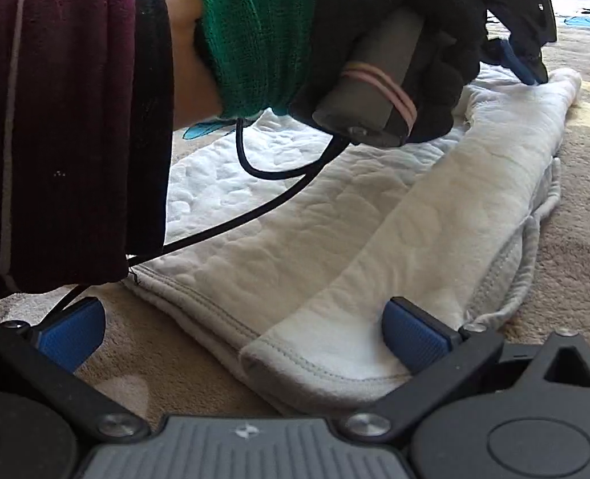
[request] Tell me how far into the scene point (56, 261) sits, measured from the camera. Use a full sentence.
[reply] In this image, the depth of point (56, 261) is roughly 5 inches.
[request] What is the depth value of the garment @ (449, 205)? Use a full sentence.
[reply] The z-distance from the camera to the garment @ (449, 205) is 6 inches.
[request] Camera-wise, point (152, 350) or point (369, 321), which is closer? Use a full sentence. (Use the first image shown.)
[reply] Depth-wise, of point (152, 350) and point (369, 321), the nearer is point (369, 321).
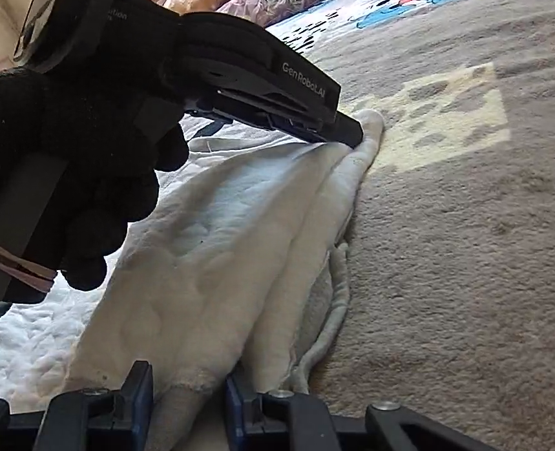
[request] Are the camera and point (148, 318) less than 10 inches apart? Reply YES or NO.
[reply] YES
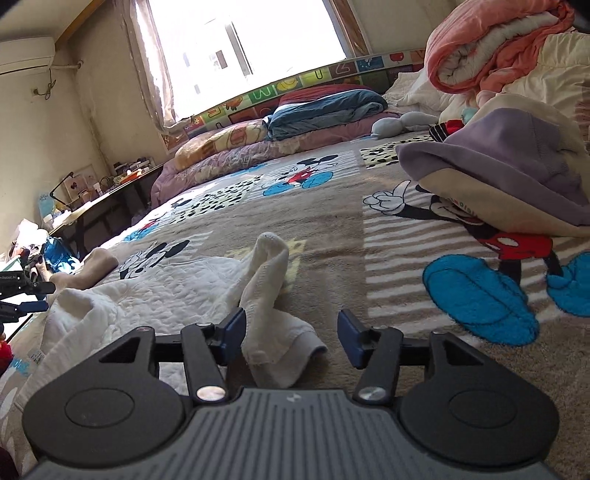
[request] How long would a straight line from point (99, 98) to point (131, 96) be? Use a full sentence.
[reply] Between point (99, 98) and point (131, 96), the distance is 17 inches.
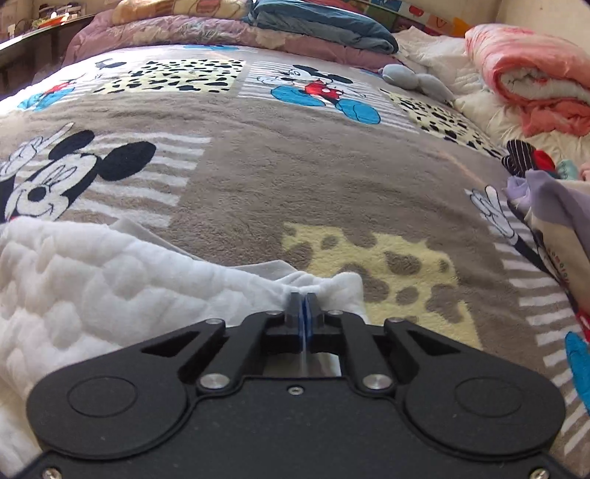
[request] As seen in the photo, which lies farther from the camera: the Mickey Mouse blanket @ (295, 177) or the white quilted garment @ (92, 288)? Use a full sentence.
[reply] As for the Mickey Mouse blanket @ (295, 177) and the white quilted garment @ (92, 288), the farther away is the Mickey Mouse blanket.
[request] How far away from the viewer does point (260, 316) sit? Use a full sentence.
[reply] From the viewpoint of this photo, point (260, 316) is 4 inches away.
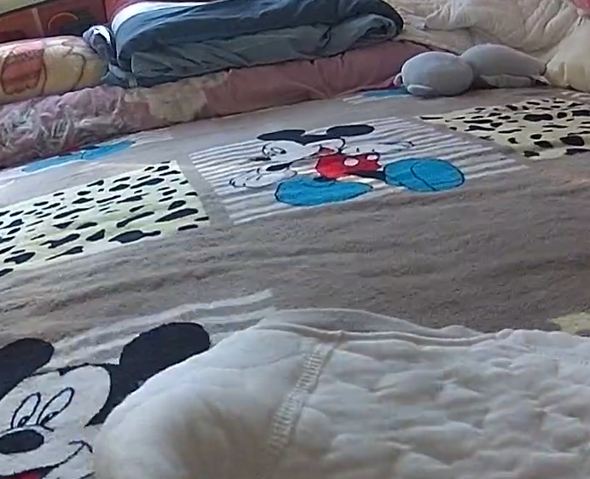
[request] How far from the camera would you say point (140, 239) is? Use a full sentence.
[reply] The range from the camera to point (140, 239) is 23 inches.
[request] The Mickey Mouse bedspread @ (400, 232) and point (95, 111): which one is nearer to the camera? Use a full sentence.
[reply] In the comparison between the Mickey Mouse bedspread @ (400, 232) and point (95, 111), the closer to the camera is the Mickey Mouse bedspread @ (400, 232).
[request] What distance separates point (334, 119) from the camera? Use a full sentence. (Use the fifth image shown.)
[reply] The picture puts point (334, 119) at a depth of 38 inches.
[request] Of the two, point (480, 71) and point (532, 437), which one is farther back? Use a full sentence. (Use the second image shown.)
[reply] Given point (480, 71) and point (532, 437), the farther one from the lens is point (480, 71).
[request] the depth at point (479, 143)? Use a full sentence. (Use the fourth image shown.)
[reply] By my estimate, point (479, 143) is 19 inches from the camera.
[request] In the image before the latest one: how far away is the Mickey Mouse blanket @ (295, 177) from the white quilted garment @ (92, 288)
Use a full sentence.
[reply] As the crow flies, the white quilted garment @ (92, 288) to the Mickey Mouse blanket @ (295, 177) is 7 inches.
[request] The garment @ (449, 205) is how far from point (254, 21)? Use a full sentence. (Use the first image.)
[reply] Between point (254, 21) and the garment @ (449, 205), the distance is 4 inches.
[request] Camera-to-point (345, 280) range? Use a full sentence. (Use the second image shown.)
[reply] Seen from the camera, point (345, 280) lies at a depth of 7 inches.
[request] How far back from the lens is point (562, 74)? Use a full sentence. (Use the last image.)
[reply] The camera sees point (562, 74) at a depth of 39 inches.
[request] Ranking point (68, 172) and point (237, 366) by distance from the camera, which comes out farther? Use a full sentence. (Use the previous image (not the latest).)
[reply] Of the pair point (68, 172) and point (237, 366), the one farther out is point (68, 172).
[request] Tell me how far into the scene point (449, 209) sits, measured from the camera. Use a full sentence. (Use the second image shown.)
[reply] Along the camera's viewing axis, point (449, 209) is 8 inches out.
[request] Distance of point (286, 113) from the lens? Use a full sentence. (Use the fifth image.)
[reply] The picture puts point (286, 113) at a depth of 42 inches.
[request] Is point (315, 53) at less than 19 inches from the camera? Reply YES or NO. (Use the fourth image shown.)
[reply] NO
